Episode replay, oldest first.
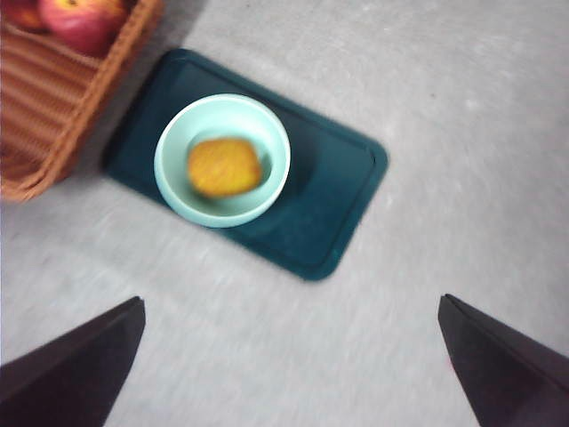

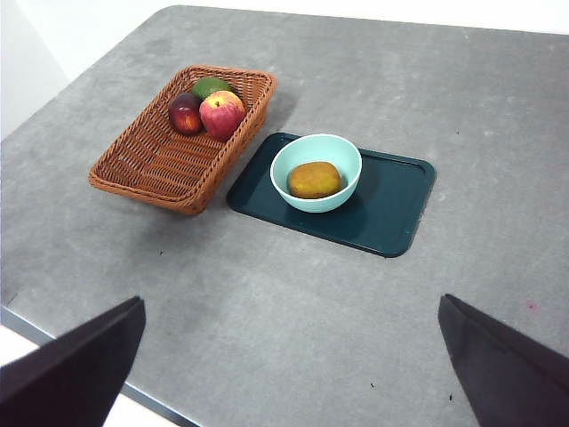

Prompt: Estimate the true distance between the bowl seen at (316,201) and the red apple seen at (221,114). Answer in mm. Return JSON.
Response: {"value_mm": 222}

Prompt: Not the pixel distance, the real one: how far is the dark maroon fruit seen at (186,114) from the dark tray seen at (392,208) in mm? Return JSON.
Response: {"value_mm": 354}

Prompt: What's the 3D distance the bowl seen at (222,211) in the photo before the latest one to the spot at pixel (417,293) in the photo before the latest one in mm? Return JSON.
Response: {"value_mm": 206}

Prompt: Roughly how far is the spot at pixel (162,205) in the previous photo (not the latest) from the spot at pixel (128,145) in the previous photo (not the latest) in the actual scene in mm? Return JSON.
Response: {"value_mm": 75}

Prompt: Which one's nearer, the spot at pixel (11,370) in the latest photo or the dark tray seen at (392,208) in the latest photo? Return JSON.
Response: {"value": "spot at pixel (11,370) in the latest photo"}

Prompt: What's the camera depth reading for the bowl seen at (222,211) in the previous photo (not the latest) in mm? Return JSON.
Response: {"value_mm": 374}

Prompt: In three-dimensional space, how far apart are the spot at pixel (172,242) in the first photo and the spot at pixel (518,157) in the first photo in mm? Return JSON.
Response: {"value_mm": 366}

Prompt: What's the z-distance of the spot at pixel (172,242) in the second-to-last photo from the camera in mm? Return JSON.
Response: {"value_mm": 410}

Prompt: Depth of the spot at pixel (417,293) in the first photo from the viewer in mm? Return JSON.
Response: {"value_mm": 396}

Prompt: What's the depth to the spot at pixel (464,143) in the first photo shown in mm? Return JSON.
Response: {"value_mm": 417}

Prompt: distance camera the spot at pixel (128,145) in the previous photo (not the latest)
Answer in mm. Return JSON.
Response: {"value_mm": 423}

